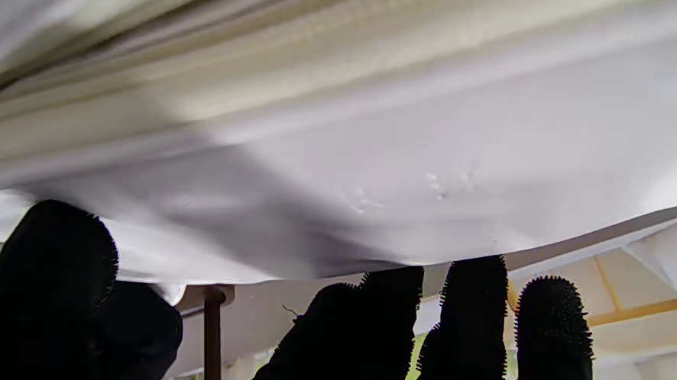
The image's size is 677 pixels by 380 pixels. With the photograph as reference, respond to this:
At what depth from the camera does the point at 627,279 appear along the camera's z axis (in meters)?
0.489

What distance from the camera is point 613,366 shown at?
48.7cm

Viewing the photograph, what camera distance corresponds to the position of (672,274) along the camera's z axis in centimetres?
45.4

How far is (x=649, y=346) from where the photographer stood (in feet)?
1.540

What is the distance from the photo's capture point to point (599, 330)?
19.56 inches

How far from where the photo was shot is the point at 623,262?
0.493m

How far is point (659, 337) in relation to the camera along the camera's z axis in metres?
0.464

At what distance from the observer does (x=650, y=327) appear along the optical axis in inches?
18.48
